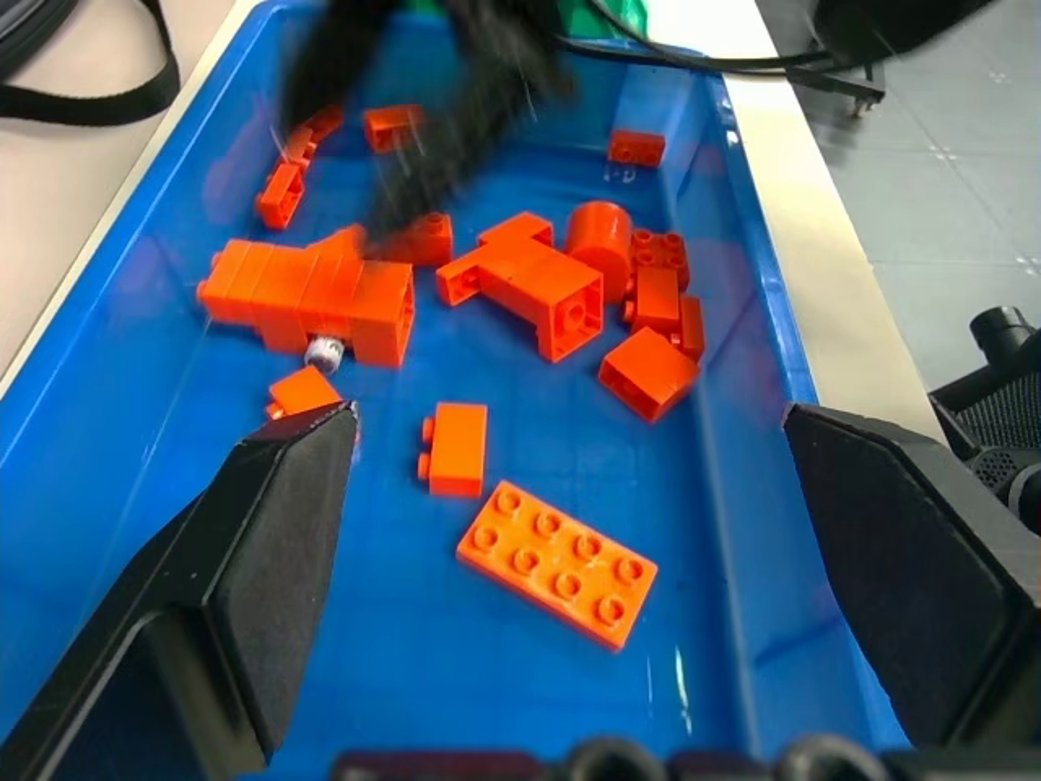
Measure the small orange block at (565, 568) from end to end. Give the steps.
True size ≈ 5.8 cm
Opposite edges: (477, 519), (640, 610)
Size in pixels = sqrt((640 - 477)^2 + (610 - 519)^2) = 187 px
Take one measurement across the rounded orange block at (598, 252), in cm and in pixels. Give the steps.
True size ≈ 2.7 cm
Opposite edges: (565, 251), (630, 253)
Size in pixels = sqrt((630 - 565)^2 + (253 - 251)^2) = 65 px
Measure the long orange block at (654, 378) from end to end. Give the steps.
True size ≈ 3.1 cm
Opposite edges: (618, 347), (678, 399)
Size in pixels = sqrt((678 - 618)^2 + (399 - 347)^2) = 79 px
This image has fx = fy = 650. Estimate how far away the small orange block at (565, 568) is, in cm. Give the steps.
Distance = focal length * true size / size in pixels = 650 * 5.8 / 187 = 20.2 cm
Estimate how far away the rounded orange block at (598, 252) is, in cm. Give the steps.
Distance = focal length * true size / size in pixels = 650 * 2.7 / 65 = 27.0 cm
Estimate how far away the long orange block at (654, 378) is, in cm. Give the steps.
Distance = focal length * true size / size in pixels = 650 * 3.1 / 79 = 25.5 cm
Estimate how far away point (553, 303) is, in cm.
24.1
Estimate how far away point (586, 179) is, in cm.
33.7
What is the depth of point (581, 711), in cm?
18.8
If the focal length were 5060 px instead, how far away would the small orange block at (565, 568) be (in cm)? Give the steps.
Distance = focal length * true size / size in pixels = 5060 * 5.8 / 187 = 156.9 cm
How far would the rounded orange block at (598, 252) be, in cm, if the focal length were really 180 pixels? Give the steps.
Distance = focal length * true size / size in pixels = 180 * 2.7 / 65 = 7.5 cm
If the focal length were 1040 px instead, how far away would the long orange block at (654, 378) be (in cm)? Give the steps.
Distance = focal length * true size / size in pixels = 1040 * 3.1 / 79 = 40.8 cm
